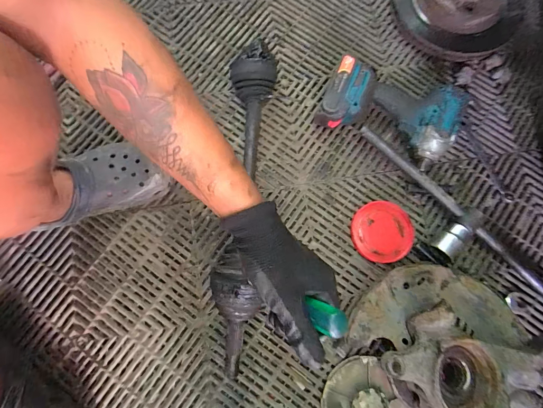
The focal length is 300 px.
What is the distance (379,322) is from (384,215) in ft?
0.617

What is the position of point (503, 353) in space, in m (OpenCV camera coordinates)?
(0.289, 0.186, 0.375)

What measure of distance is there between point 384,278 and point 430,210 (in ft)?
0.592

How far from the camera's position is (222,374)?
46.9 cm

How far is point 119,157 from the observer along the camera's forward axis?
48.8 centimetres

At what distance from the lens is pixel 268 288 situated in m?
0.256

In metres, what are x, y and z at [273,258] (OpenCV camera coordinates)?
(0.002, 0.048, 0.265)

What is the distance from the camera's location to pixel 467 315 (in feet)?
1.389

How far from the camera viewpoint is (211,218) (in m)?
0.520

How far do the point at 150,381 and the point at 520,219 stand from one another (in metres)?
0.660

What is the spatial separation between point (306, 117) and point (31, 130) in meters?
0.457

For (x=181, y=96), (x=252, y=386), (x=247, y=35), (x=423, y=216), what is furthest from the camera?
(x=247, y=35)

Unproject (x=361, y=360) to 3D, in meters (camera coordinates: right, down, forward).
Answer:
(0.139, 0.244, 0.467)

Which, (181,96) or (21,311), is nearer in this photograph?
(181,96)

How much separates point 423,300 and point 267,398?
278mm

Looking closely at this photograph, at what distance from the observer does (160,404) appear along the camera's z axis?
0.457 meters

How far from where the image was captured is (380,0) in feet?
1.966

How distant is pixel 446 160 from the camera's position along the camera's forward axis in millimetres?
537

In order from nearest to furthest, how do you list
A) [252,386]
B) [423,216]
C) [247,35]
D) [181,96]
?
[181,96]
[252,386]
[423,216]
[247,35]

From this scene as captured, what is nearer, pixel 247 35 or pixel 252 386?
pixel 252 386

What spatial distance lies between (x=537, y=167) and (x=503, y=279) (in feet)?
0.699

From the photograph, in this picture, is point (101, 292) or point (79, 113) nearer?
point (101, 292)

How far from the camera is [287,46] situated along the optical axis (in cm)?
58.4
